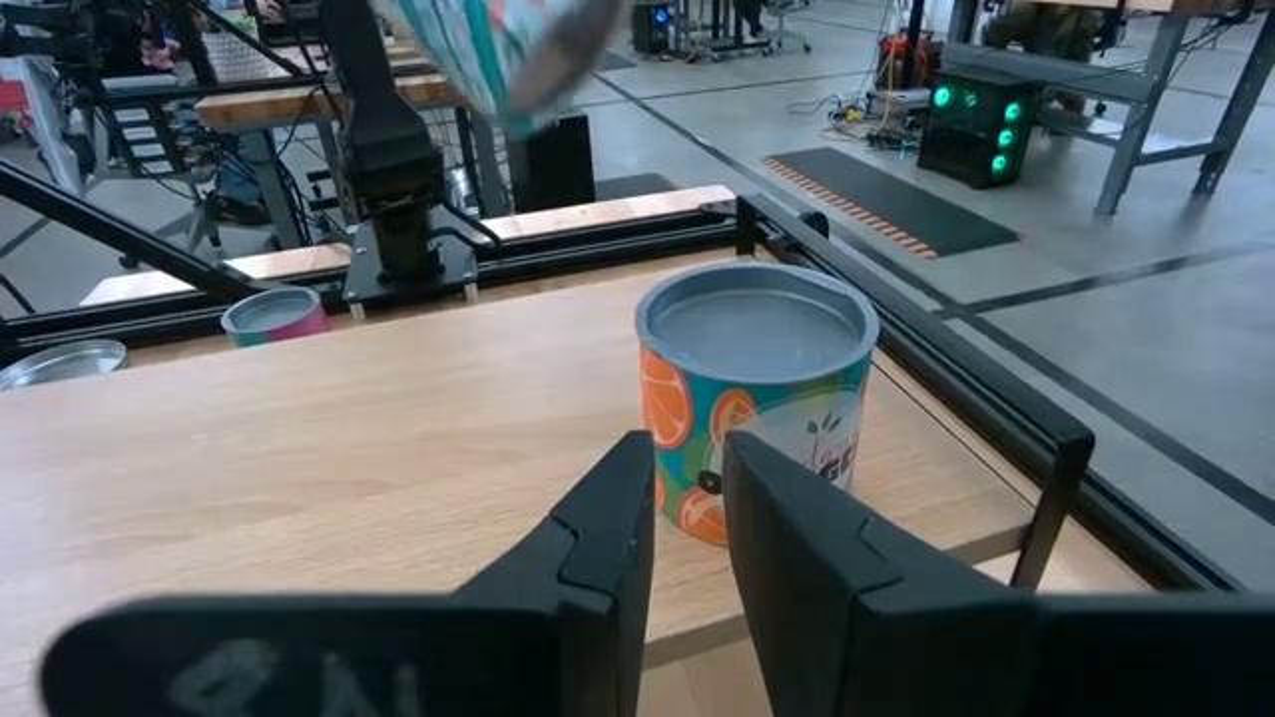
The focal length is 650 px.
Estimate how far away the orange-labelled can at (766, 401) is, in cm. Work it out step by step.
True size ≈ 5.7 cm
Edges: (643, 409), (864, 395)
Size in pixels = √((864 − 643)² + (409 − 395)²) = 221 px
Depth = focal length × true size ÷ size in pixels = 650 × 5.7 ÷ 221 = 16.8 cm
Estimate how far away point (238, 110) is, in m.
1.566
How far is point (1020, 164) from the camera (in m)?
3.282
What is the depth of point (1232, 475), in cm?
161.3
